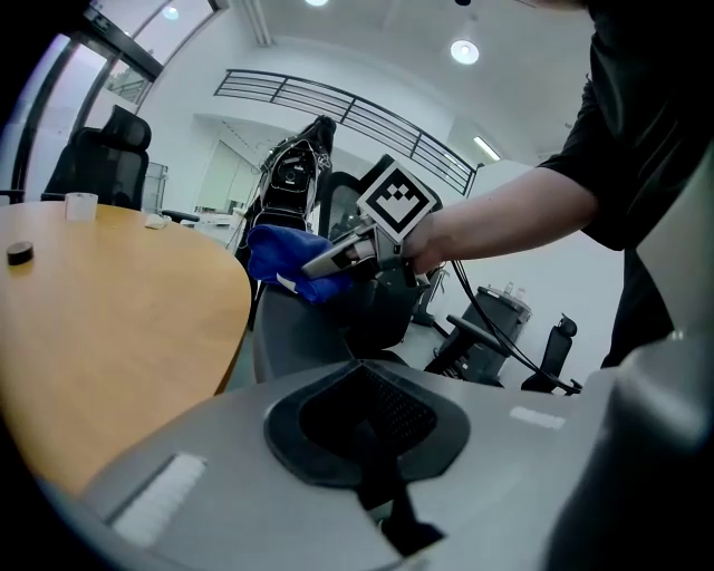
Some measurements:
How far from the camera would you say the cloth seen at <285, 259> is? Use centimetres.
approximately 21.5 centimetres
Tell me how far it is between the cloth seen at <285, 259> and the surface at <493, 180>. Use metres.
approximately 4.105 metres
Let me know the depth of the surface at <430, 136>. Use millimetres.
approximately 2733 millimetres
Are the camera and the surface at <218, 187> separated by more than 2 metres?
yes
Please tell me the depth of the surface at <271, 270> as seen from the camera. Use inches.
approximately 8.6 inches
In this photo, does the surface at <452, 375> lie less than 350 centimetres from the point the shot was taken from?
yes
